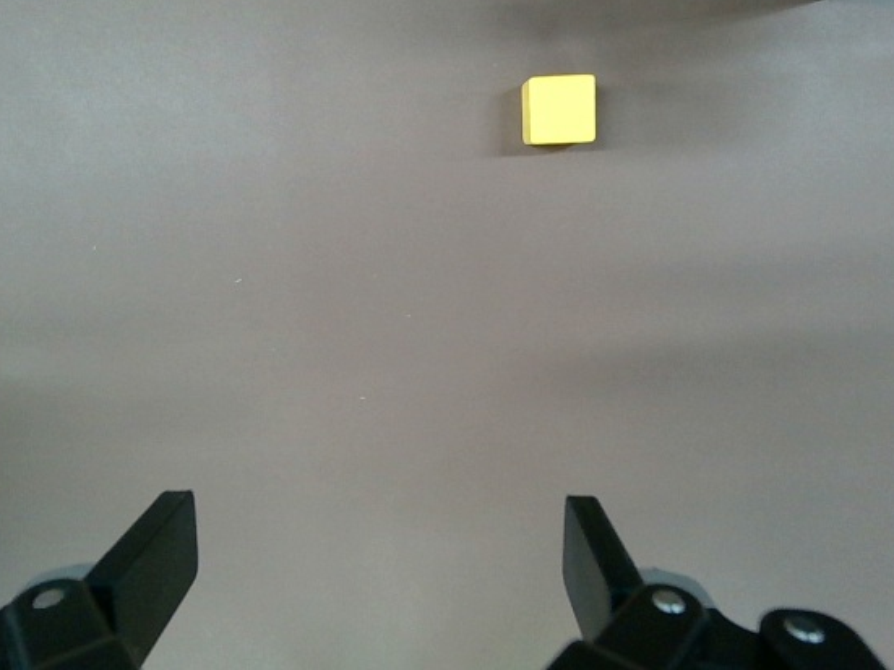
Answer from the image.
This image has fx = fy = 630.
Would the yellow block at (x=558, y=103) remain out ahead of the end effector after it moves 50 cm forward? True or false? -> False.
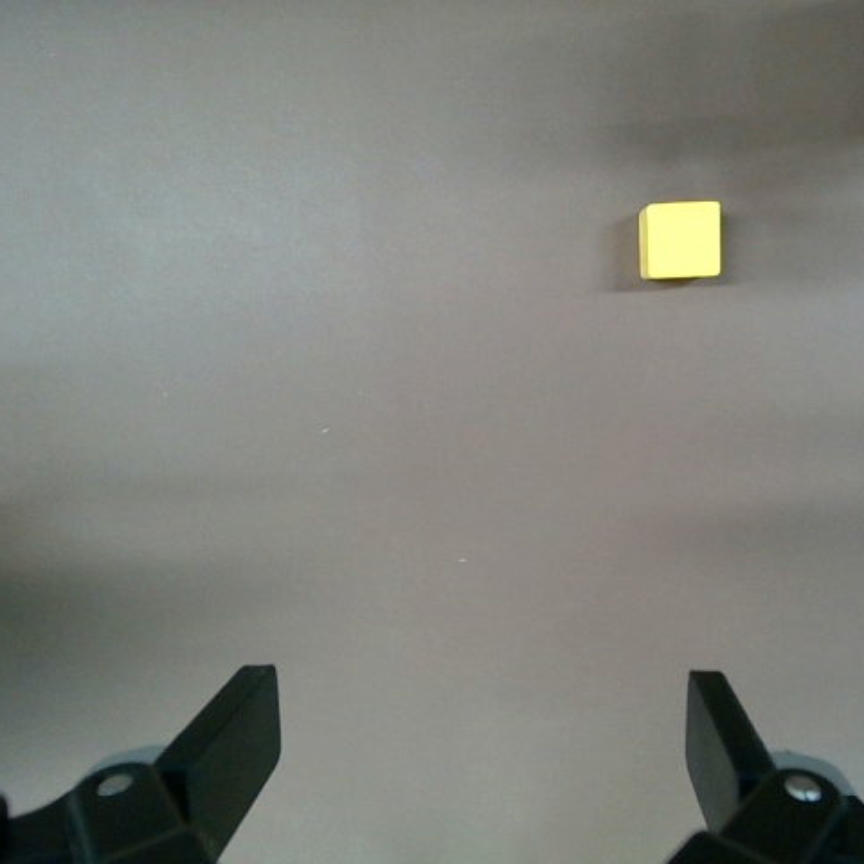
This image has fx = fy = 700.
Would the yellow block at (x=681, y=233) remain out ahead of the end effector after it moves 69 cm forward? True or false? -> False.
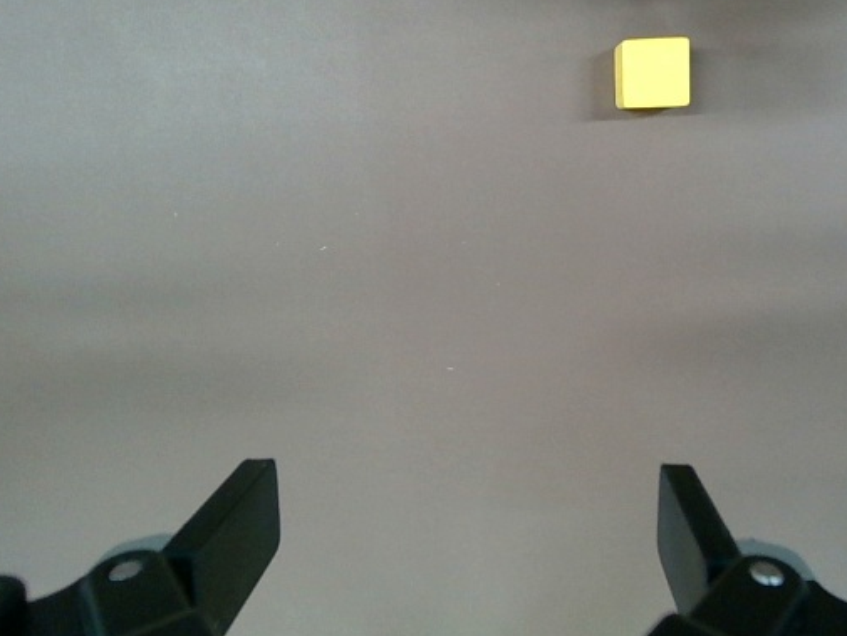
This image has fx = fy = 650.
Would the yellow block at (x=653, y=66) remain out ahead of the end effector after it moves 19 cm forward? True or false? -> True.
